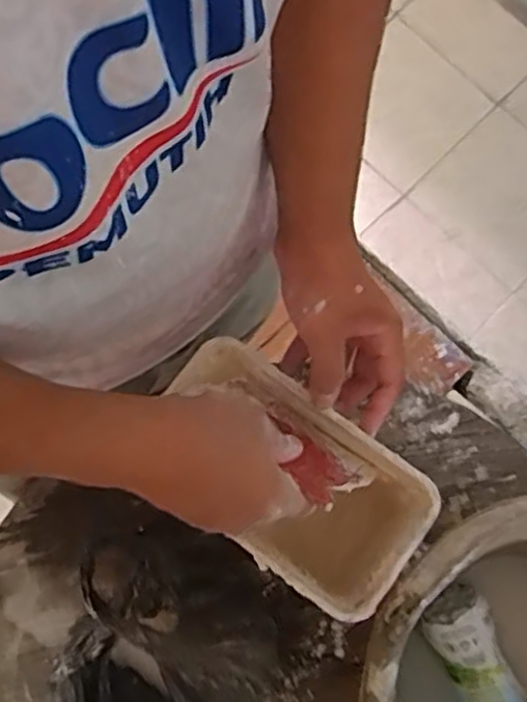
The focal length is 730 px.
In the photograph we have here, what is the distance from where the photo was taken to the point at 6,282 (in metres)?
0.329

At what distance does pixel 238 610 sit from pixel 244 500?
194 mm

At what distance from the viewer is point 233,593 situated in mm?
563

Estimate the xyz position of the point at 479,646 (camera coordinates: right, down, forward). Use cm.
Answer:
(15.8, 21.6, 52.9)

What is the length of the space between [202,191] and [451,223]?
1.261m

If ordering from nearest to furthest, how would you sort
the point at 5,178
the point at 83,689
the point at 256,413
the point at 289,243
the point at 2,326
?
1. the point at 5,178
2. the point at 2,326
3. the point at 256,413
4. the point at 289,243
5. the point at 83,689

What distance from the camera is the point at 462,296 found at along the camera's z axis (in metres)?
1.470

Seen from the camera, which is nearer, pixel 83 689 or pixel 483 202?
pixel 83 689

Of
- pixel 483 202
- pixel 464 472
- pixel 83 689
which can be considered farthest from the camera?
pixel 483 202

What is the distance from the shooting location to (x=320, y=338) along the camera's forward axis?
47.3cm

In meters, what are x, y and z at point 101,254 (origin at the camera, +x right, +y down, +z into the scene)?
(-0.074, -0.044, 0.333)

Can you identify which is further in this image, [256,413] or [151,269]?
[256,413]

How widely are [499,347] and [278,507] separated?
1130 mm

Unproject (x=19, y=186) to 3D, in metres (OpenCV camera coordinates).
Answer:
(-0.089, -0.060, 0.264)

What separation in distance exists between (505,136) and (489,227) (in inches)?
8.36

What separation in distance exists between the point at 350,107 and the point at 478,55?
1.323m

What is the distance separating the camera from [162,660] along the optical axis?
0.545 metres

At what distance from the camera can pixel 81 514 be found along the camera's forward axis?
62.3 cm

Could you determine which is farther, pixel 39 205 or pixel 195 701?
pixel 195 701

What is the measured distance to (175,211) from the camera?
1.184 feet

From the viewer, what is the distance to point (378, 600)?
477 millimetres

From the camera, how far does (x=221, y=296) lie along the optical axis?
560 mm

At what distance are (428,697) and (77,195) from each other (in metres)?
0.491
